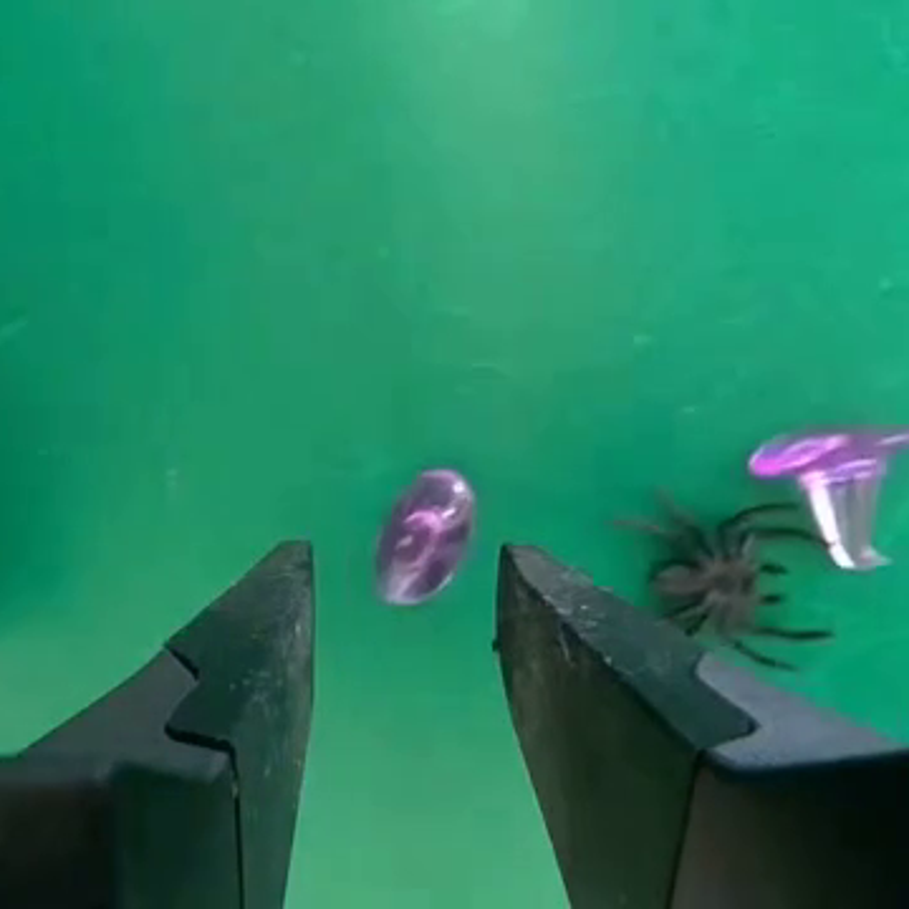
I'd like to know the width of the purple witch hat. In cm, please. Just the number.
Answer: 1.4
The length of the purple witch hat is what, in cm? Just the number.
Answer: 2.3
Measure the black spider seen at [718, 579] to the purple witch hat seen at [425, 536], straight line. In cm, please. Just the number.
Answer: 4.6
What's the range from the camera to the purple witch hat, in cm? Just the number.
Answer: 13.7
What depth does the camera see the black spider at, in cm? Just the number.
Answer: 12.8
